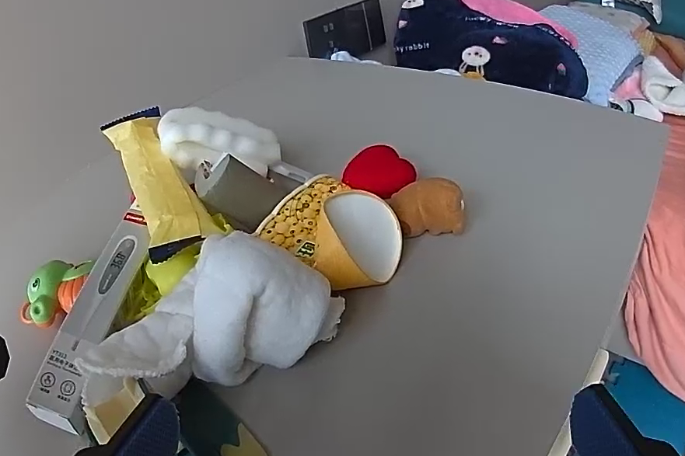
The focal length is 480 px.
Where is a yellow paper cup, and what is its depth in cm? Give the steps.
Pixel: (357, 232)
Edge pixels: (353, 287), (365, 192)
Size in pixels = √((365 - 353)² + (287 - 192)²) = 96 px
Physical size ≈ 5.1 cm
Depth = focal length · physical size / size in pixels = 480 · 5.1 / 96 = 25.5 cm
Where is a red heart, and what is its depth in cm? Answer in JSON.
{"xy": [374, 169], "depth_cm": 31.5}
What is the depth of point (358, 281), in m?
0.248
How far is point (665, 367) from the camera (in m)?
0.818
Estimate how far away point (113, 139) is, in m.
0.296
